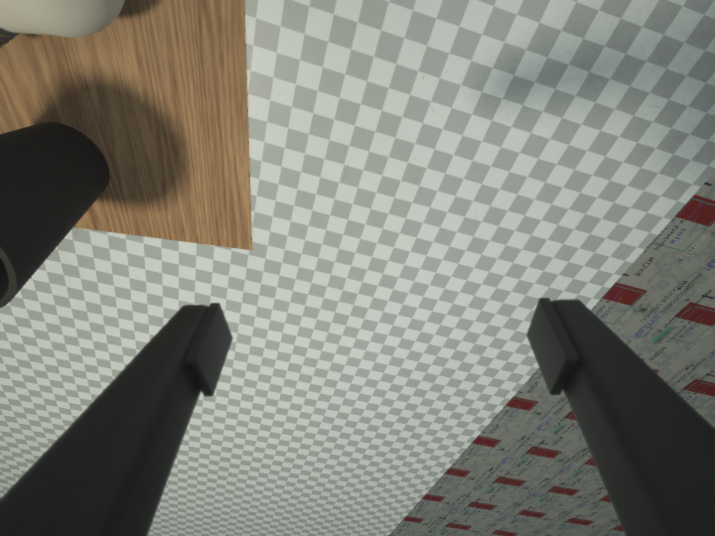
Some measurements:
### How far to the side of the end effector does the cup lie? A rough figure will do.
left: 149 mm

### Ignoring left-right and up-down, how far ahead of the fingers along the approach axis is the cup? A rough figure will do.
89 mm

### What distance along the pointing axis separates the jaws from the point at (328, 287)? A rough figure will do.
141 mm

### How far must the end effector move forward until its tips are level with the point at (370, 83)? A rough figure will do.
147 mm

